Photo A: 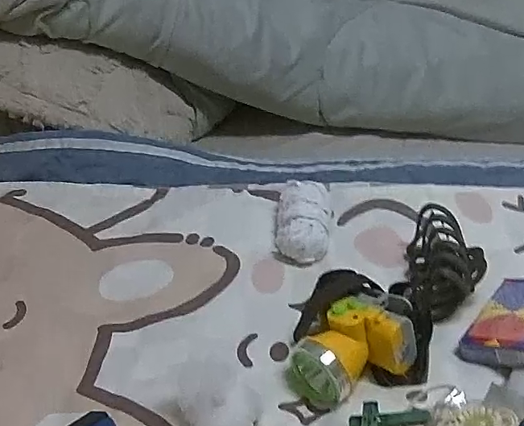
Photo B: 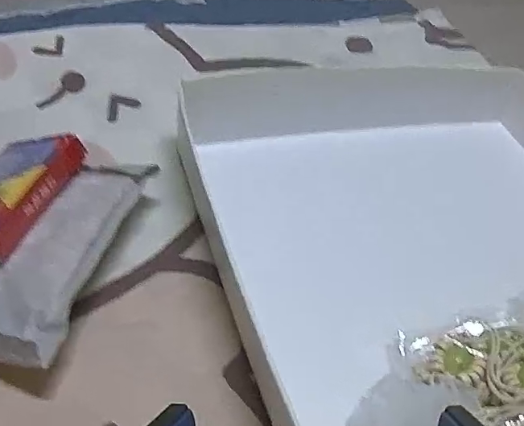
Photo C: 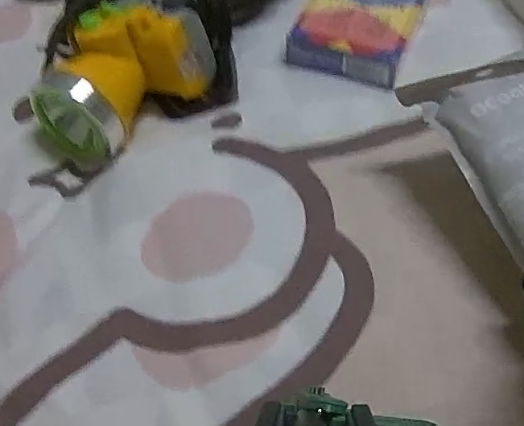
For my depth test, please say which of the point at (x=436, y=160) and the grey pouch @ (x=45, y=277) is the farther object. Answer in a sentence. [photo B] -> Of the point at (x=436, y=160) and the grey pouch @ (x=45, y=277), the more remote from the camera is the point at (x=436, y=160).
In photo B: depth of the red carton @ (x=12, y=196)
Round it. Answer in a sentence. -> The red carton @ (x=12, y=196) is at a depth of 12 inches.
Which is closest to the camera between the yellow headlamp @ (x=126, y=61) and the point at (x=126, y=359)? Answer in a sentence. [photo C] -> Of the yellow headlamp @ (x=126, y=61) and the point at (x=126, y=359), the lower depth value goes to the point at (x=126, y=359).
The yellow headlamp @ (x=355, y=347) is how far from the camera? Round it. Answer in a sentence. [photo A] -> From where the picture was taken, the yellow headlamp @ (x=355, y=347) is about 16 inches away.
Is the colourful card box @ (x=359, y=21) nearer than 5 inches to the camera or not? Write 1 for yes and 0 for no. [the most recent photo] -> 0
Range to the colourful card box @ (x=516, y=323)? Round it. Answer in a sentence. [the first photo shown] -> The camera is separated from the colourful card box @ (x=516, y=323) by 16 inches.
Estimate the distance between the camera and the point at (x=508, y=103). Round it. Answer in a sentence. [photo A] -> The point at (x=508, y=103) appears at a camera distance of 27 inches.
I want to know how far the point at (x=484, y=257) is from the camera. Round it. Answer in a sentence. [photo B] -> The z-distance from the camera to the point at (x=484, y=257) is 14 inches.
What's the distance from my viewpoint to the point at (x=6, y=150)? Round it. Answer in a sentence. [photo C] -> From the lens, the point at (x=6, y=150) is about 11 inches away.
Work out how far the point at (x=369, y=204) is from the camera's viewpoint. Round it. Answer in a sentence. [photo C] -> The range from the camera to the point at (x=369, y=204) is 10 inches.
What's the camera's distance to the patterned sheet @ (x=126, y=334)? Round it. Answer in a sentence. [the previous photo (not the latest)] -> The z-distance from the camera to the patterned sheet @ (x=126, y=334) is 11 inches.
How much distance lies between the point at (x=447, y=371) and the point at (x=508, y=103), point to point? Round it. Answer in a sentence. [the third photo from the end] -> The vector from the point at (x=447, y=371) to the point at (x=508, y=103) has a length of 16 inches.
